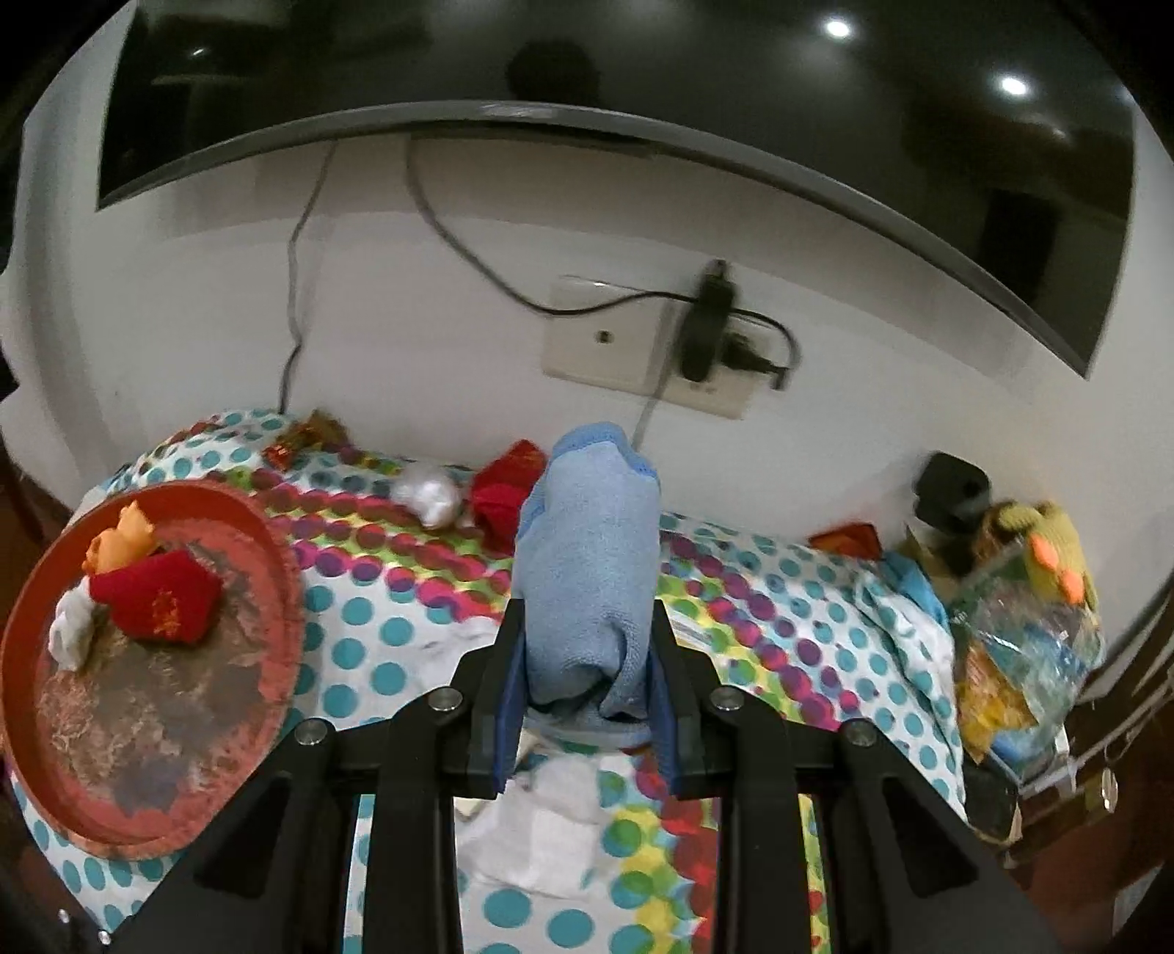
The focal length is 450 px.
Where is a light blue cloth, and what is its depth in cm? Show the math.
Location: (588, 528)
Edges: (513, 579), (656, 587)
Span in the image = √((656 − 513)² + (587 − 579)²) = 143 px
Actual span ≈ 3.9 cm
Depth = focal length × actual span ÷ span in the image = 450 × 3.9 ÷ 143 = 12.3 cm
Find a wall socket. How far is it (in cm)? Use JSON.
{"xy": [613, 349], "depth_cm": 35.2}
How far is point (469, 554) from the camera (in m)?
0.36
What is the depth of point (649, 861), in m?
0.20
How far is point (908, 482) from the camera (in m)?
0.39
